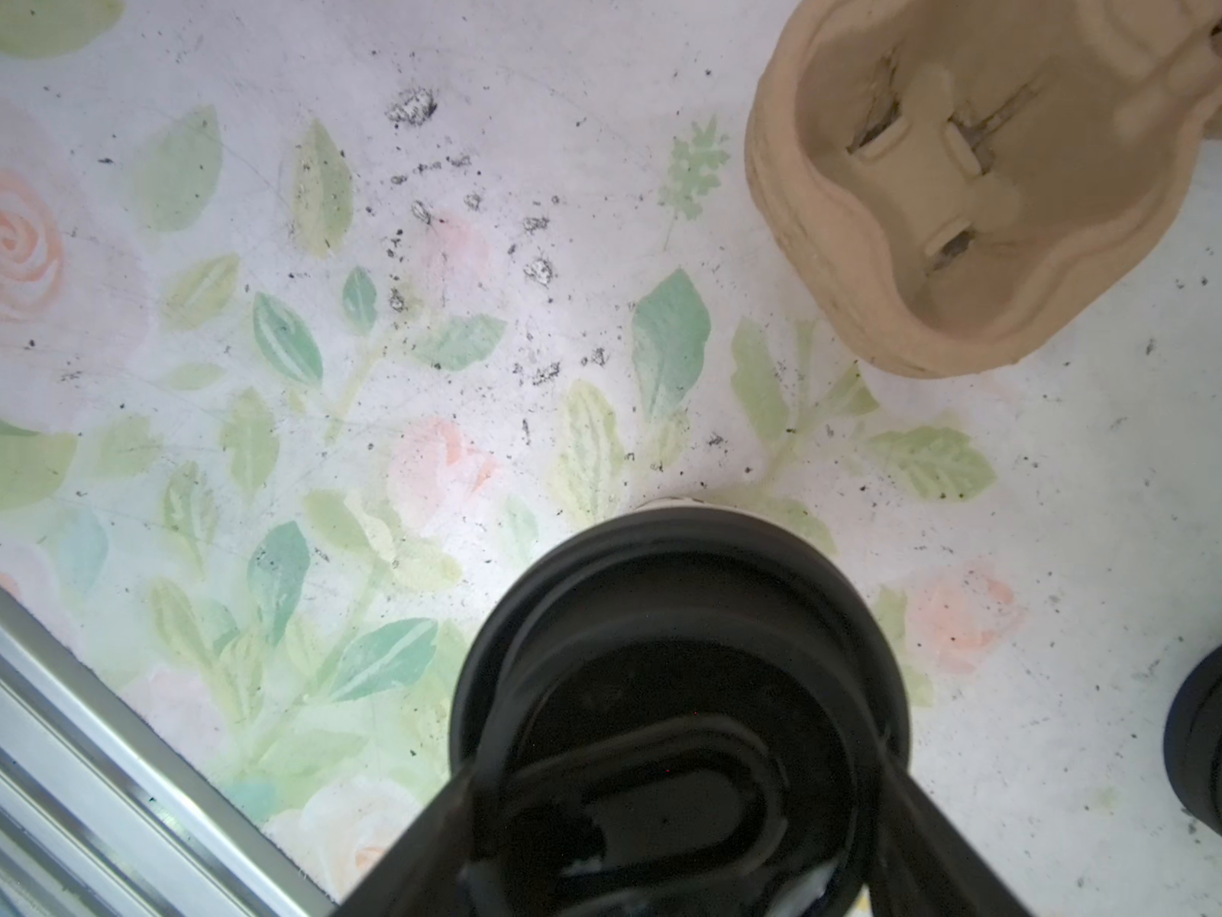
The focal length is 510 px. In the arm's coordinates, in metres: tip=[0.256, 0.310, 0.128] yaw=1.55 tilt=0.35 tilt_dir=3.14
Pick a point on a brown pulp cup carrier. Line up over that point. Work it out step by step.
Brown pulp cup carrier: at (972, 141)
Going straight down, the gripper lands at: (675, 779)
Gap right in the picture ≈ 0.100 m
Gap up in the picture ≈ 0.148 m
Picture right, in the arm's axes = (cos(yaw), sin(yaw)) = (cos(1.55), sin(1.55)) = (0.021, 1.000)
Picture up, in the arm's axes = (-sin(yaw), cos(yaw)) = (-1.000, 0.021)
Move = gap right * picture right + gap up * picture up = 0.100 * (0.021, 1.000) + 0.148 * (-1.000, 0.021) = (-0.146, 0.103) m
Goal = tip + move = (0.256, 0.310) + (-0.146, 0.103) = (0.110, 0.413) m
Length of the move = sqrt((-0.146)^2 + 0.103^2) = 0.179 m
Lined up before the move (within 0.02 m)? 0.179 >= 0.02, so no
